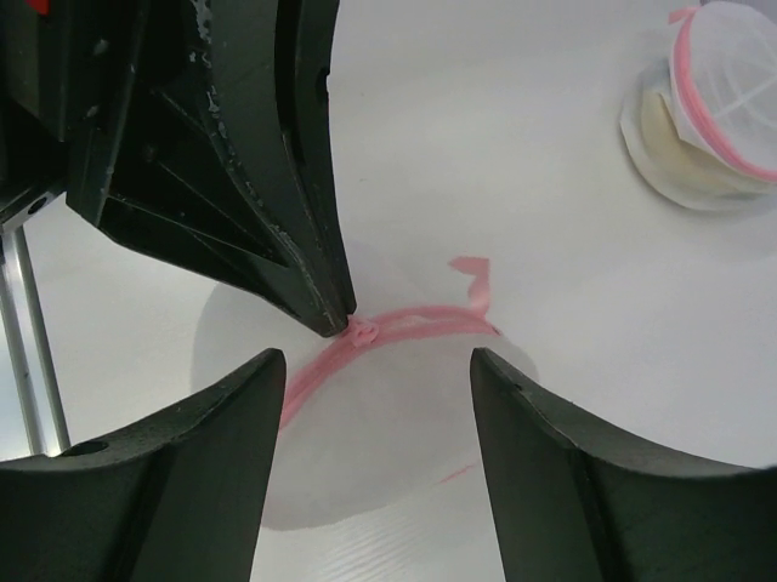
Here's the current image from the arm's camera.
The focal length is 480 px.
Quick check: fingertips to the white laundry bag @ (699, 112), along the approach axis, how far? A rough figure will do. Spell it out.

ten inches

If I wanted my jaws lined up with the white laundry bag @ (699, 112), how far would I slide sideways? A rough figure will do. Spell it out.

right by nine inches

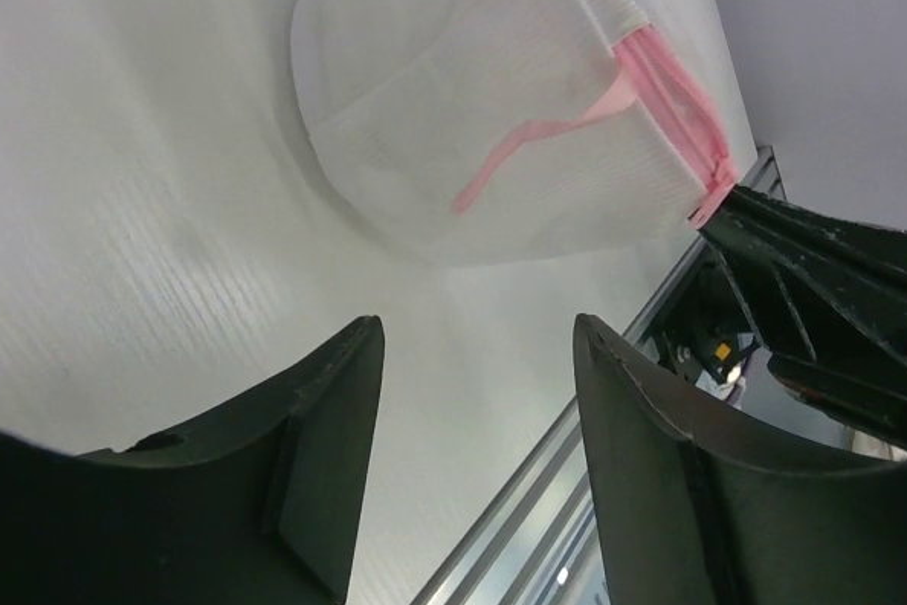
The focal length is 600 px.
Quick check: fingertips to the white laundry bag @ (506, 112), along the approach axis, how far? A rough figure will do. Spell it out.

three inches

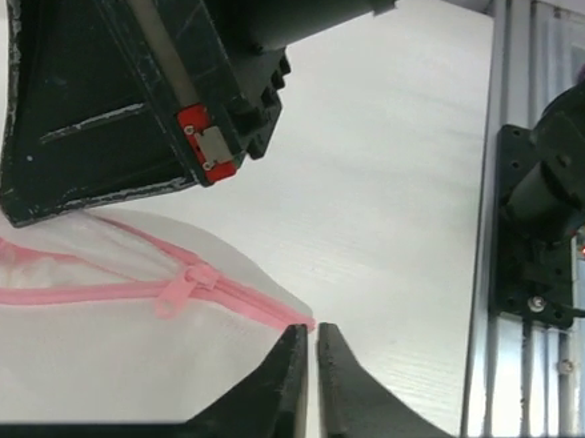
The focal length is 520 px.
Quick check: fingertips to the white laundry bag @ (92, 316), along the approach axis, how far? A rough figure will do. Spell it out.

five inches

